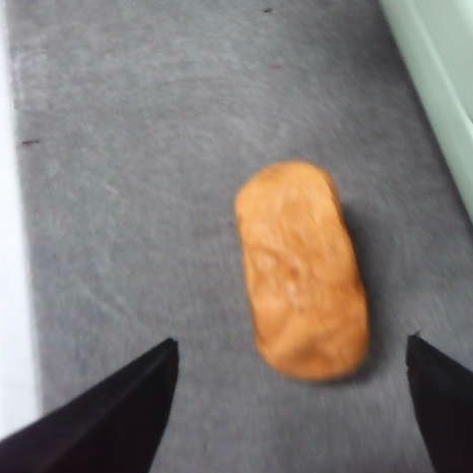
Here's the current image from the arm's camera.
(1) In this image, how far are the gripper's fingertips from the orange-brown potato?
A) 3.6 cm B) 1.2 cm C) 6.1 cm D) 2.1 cm
Solution: C) 6.1 cm
